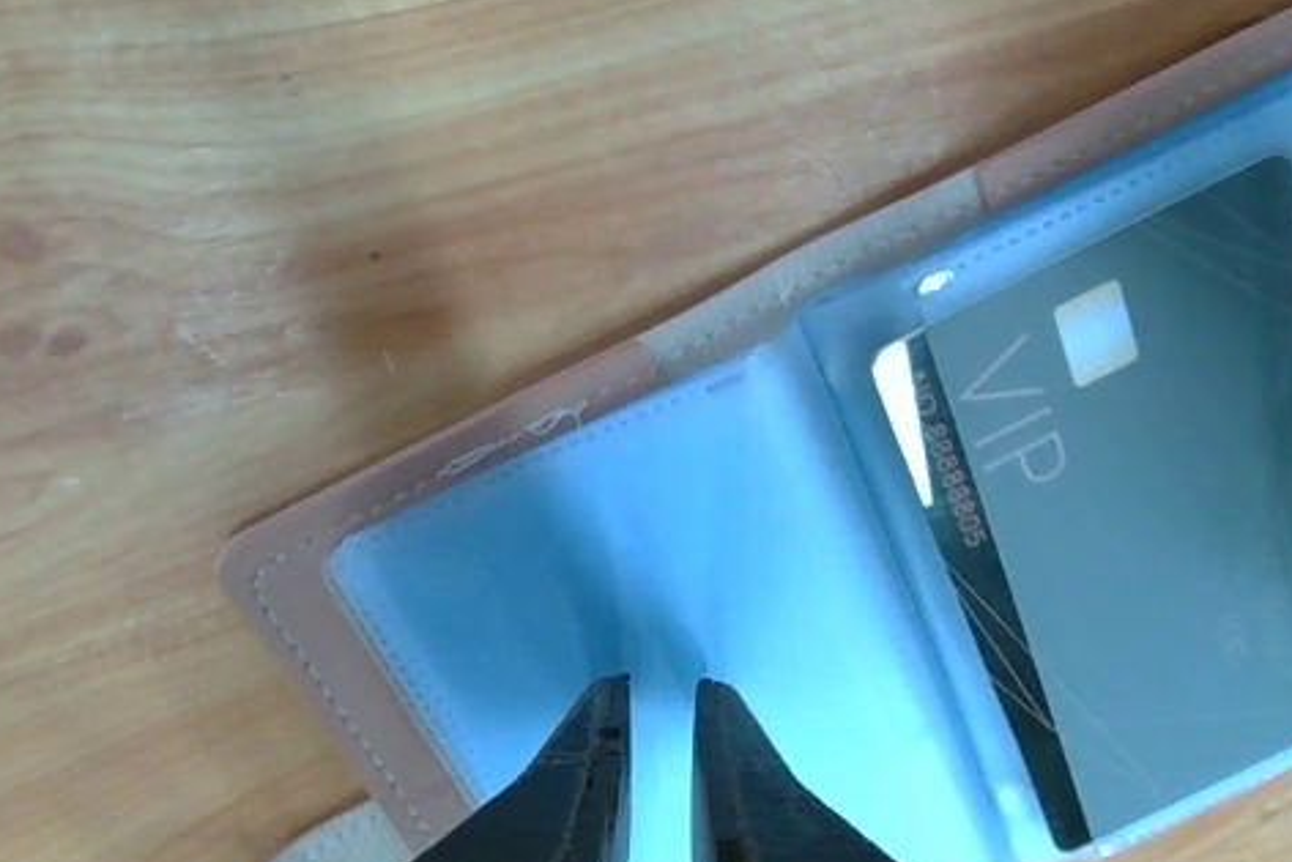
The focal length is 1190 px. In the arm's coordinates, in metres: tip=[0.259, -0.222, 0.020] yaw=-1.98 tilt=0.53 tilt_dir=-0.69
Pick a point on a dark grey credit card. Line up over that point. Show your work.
Dark grey credit card: at (1112, 403)
Spot straight below the gripper: (650, 676)
Offset right in the picture: about 0.056 m
Offset up in the picture: about 0.036 m
Picture right, in the arm's axes = (cos(yaw), sin(yaw)) = (cos(-1.98), sin(-1.98)) = (-0.398, -0.917)
Picture up, in the arm's axes = (-sin(yaw), cos(yaw)) = (0.917, -0.398)
Move = offset right * picture right + offset up * picture up = 0.056 * (-0.398, -0.917) + 0.036 * (0.917, -0.398) = (0.011, -0.066) m
New position = tip + move = (0.259, -0.222) + (0.011, -0.066) = (0.270, -0.288) m
Length of the move = sqrt(0.011^2 + (-0.066)^2) = 0.067 m
Lined up already (within 0.02 m)? 0.067 >= 0.02, so no
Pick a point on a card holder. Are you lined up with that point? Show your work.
Card holder: at (1167, 294)
Spot straight below the gripper: (650, 676)
Offset right in the picture: about 0.061 m
Offset up in the picture: about 0.050 m
Picture right, in the arm's axes = (cos(yaw), sin(yaw)) = (cos(-1.98), sin(-1.98)) = (-0.398, -0.917)
Picture up, in the arm's axes = (-sin(yaw), cos(yaw)) = (0.917, -0.398)
Move = offset right * picture right + offset up * picture up = 0.061 * (-0.398, -0.917) + 0.050 * (0.917, -0.398) = (0.022, -0.076) m
New position = tip + move = (0.259, -0.222) + (0.022, -0.076) = (0.281, -0.298) m
Length of the move = sqrt(0.022^2 + (-0.076)^2) = 0.079 m
Lined up (within 0.02 m)? 0.079 >= 0.02, so no
